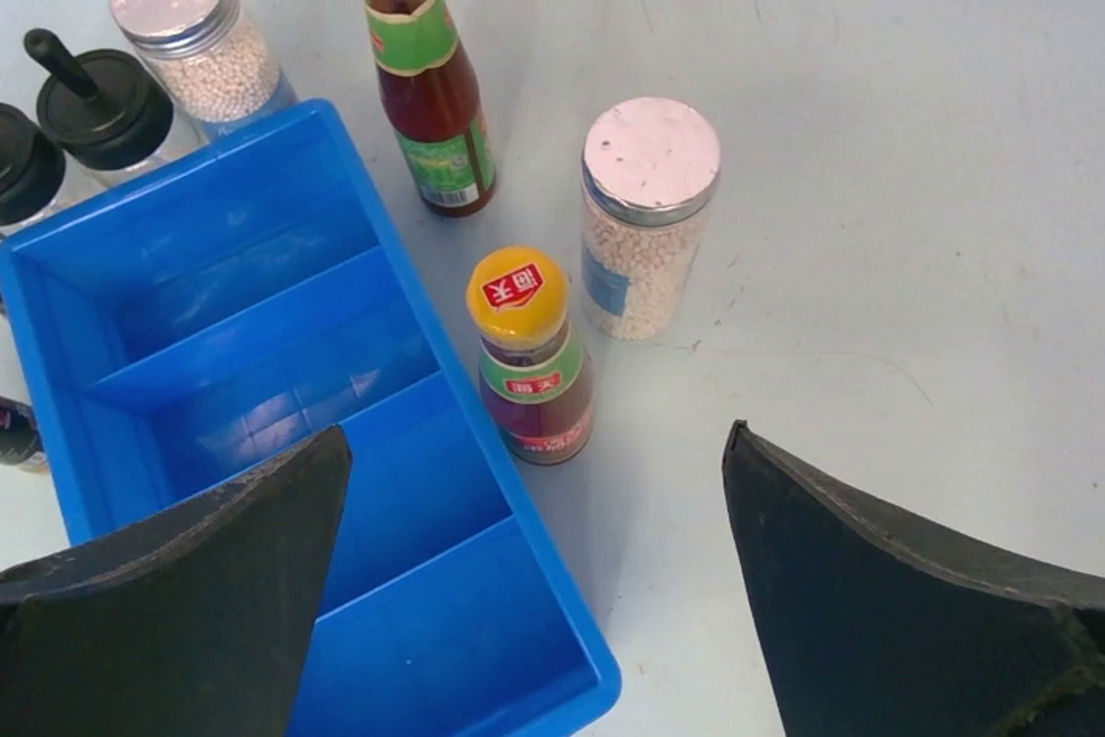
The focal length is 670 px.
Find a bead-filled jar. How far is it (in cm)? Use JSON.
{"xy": [651, 151], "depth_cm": 27.7}
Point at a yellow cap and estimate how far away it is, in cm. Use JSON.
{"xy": [518, 279], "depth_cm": 21.8}
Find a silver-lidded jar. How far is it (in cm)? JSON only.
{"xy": [198, 39], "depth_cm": 31.8}
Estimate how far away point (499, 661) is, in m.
0.355
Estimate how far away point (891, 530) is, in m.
0.091
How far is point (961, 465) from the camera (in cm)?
37.7
